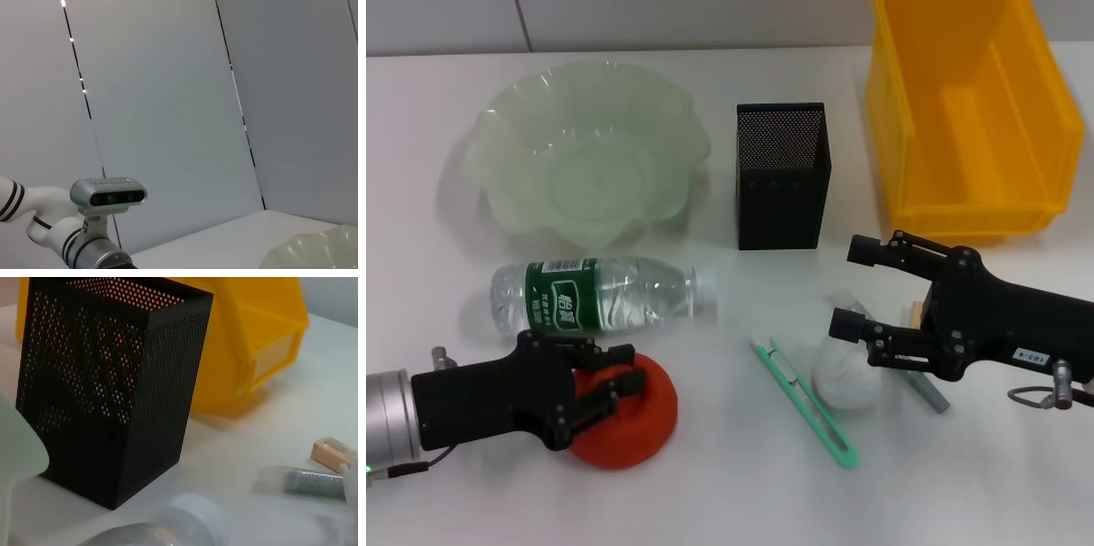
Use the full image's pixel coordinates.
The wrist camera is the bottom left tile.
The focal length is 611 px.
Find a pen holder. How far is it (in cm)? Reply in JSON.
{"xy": [114, 379], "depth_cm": 30.2}
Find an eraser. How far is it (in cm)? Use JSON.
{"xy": [335, 453], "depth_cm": 40.9}
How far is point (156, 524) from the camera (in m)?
0.230
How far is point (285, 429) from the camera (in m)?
0.462
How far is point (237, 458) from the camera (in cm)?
40.4
